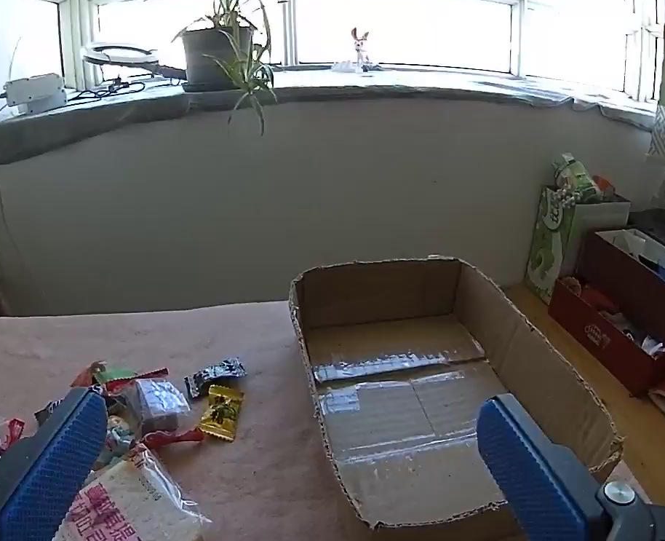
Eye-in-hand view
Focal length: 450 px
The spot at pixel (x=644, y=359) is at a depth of 0.631 metres.
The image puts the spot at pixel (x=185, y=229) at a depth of 0.797 metres.
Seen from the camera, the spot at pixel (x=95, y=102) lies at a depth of 0.716 metres.
